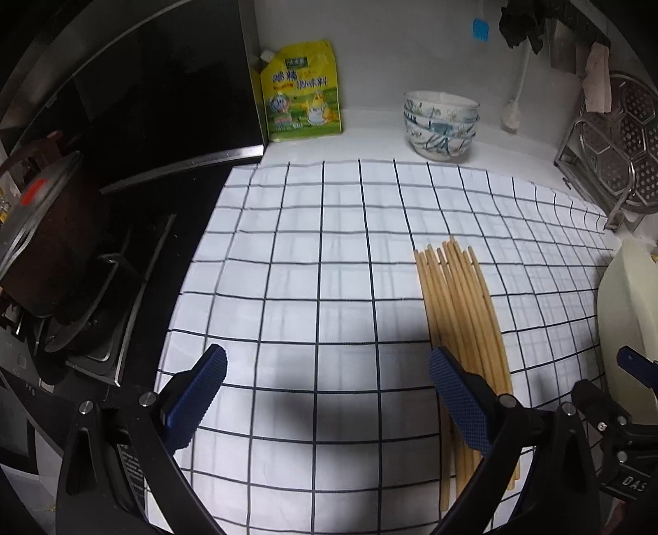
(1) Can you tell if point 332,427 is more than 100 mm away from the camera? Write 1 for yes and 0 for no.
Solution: 1
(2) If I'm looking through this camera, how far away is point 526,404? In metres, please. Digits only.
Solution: 0.148
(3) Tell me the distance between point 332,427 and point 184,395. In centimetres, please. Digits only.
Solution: 12.5
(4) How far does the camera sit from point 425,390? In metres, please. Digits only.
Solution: 0.169
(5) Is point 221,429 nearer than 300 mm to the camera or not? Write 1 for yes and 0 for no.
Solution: 1
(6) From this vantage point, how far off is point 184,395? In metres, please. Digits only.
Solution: 0.067
